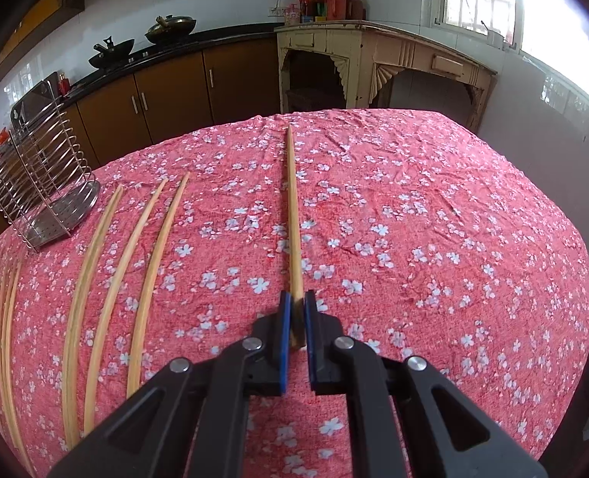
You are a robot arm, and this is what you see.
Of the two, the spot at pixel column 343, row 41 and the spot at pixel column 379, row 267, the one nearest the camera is the spot at pixel column 379, row 267.
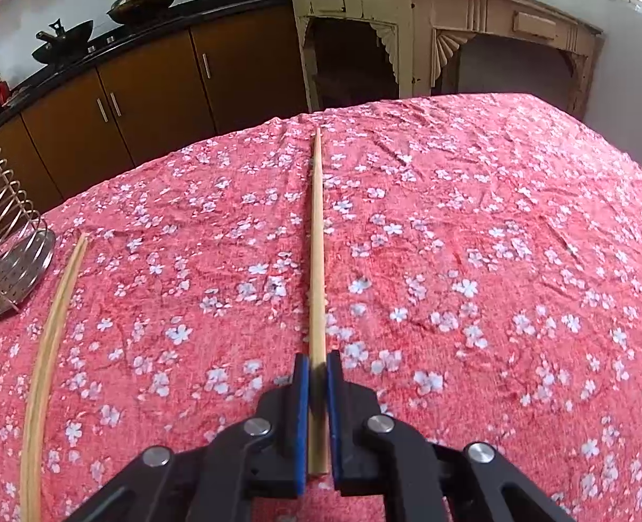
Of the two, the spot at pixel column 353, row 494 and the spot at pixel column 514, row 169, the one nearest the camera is the spot at pixel column 353, row 494.
